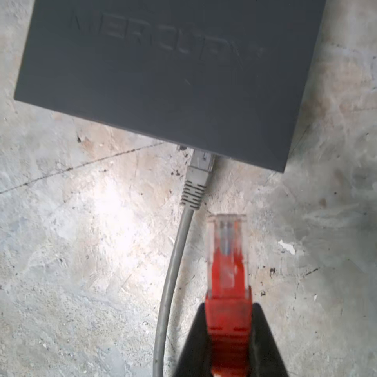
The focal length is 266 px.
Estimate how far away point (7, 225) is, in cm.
18.0
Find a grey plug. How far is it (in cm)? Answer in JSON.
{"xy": [199, 171], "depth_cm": 14.7}
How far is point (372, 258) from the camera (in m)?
0.154
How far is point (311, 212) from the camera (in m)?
0.158
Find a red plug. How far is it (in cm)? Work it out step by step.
Pixel: (226, 256)
Endpoints: (205, 309), (252, 309)
Size in the image = 252 - 205 = 47 px
Actual size: about 1.3 cm
Distance = focal length * actual size / size in the image = 266 * 1.3 / 47 = 7.4 cm
